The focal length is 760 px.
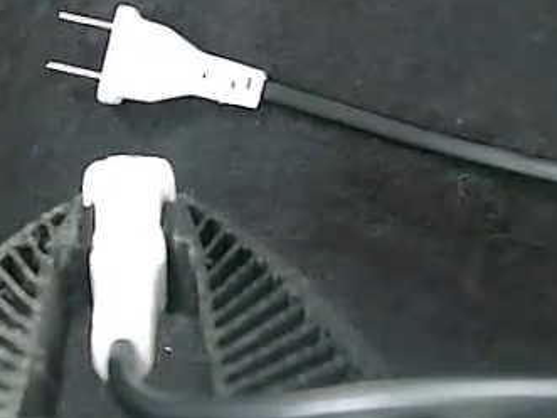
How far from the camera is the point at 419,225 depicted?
0.605 feet

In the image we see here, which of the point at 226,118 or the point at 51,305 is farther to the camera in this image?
the point at 226,118

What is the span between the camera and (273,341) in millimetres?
100

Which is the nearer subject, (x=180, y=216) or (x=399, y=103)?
(x=180, y=216)

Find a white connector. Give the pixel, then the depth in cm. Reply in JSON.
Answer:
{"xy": [125, 275], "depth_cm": 11.6}

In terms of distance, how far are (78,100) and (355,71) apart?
70mm

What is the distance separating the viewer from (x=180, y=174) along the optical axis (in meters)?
0.186

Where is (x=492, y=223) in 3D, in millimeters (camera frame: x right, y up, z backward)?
(48, -3, -184)

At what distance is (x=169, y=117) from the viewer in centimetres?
18.8

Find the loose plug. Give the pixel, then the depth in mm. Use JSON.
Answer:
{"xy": [172, 76], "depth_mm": 179}

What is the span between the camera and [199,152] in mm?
187

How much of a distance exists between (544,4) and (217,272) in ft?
0.388

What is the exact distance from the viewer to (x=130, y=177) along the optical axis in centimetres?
13.3

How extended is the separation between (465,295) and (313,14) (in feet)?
0.244

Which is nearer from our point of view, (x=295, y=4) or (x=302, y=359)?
(x=302, y=359)

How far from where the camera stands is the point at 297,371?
0.096 m

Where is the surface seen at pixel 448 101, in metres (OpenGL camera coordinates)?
(0.040, 0.025, -0.186)

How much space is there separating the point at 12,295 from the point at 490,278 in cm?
11.6

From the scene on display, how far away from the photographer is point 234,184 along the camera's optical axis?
18.6cm
